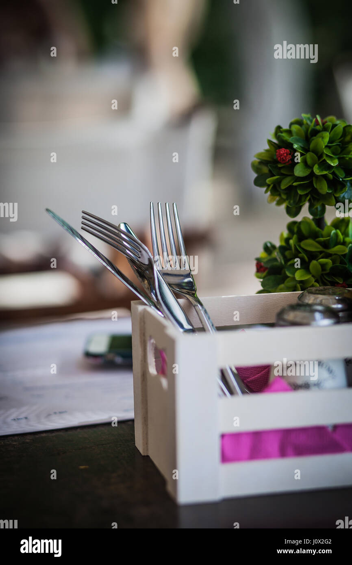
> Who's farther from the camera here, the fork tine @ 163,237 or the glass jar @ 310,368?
The fork tine.
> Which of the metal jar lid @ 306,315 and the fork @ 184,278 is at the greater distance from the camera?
The fork.
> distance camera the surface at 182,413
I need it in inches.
Approximately 22.0 in.
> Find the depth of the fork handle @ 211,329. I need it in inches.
Approximately 25.7 in.
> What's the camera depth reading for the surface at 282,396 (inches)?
Approximately 22.6 in.
